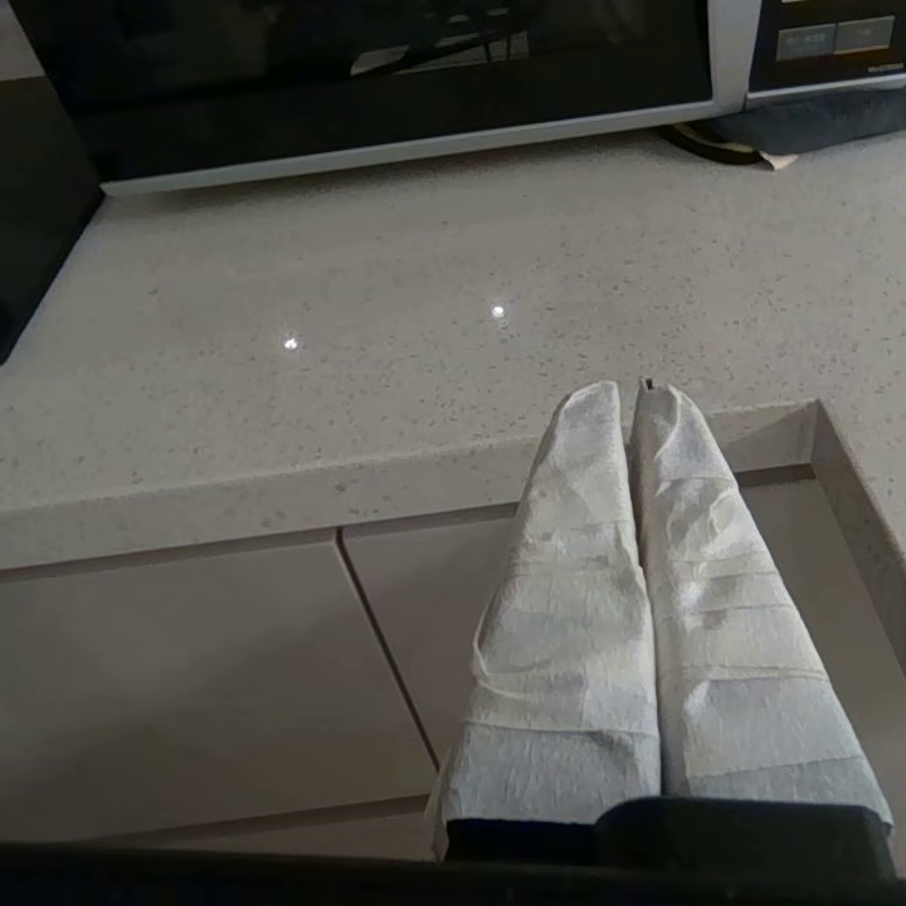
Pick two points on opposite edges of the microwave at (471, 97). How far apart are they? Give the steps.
Actual size ≈ 40.7 cm
Endpoints: (59, 97), (792, 97)
Apparent size = 792 - 59 = 733 px
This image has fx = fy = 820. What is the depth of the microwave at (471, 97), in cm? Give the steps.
Depth = focal length · actual size / apparent size = 820 · 40.7 / 733 = 45.5 cm
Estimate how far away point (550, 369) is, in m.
0.370
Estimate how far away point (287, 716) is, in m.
0.443
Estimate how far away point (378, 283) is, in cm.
43.7
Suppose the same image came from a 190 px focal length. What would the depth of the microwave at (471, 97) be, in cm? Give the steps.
Depth = focal length · actual size / apparent size = 190 · 40.7 / 733 = 10.5 cm
